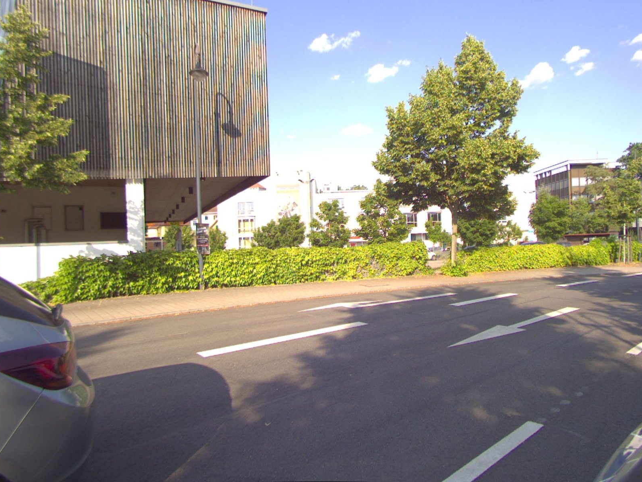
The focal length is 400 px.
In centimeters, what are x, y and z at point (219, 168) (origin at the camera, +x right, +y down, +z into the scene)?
(-325, -224, 1277)

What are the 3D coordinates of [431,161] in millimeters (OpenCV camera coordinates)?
(4612, -3171, 16507)

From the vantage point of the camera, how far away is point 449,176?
1675cm

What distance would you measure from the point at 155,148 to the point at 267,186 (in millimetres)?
65854

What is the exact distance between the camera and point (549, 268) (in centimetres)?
1828

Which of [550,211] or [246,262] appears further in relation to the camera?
[550,211]

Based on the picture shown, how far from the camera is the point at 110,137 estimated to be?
38.1ft

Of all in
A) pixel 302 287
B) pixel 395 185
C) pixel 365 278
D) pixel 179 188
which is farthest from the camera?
pixel 179 188

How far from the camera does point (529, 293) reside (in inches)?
423

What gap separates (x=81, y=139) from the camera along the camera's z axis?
1125 cm

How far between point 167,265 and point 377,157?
386 inches

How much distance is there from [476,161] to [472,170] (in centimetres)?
175

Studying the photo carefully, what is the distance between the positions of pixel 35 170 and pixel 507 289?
11.7 meters

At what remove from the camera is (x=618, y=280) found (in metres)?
14.0

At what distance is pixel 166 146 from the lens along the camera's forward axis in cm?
1220

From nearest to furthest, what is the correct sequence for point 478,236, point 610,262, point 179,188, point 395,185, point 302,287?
point 302,287, point 395,185, point 179,188, point 610,262, point 478,236

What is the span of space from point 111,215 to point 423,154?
46.0ft

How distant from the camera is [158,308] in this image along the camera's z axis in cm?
846

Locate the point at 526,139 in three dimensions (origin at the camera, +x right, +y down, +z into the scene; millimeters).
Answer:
(7029, -3329, 13548)

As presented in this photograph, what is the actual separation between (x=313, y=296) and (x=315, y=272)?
10.2 ft

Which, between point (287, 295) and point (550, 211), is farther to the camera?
point (550, 211)

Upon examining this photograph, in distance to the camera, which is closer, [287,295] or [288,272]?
[287,295]

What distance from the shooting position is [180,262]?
1111 centimetres
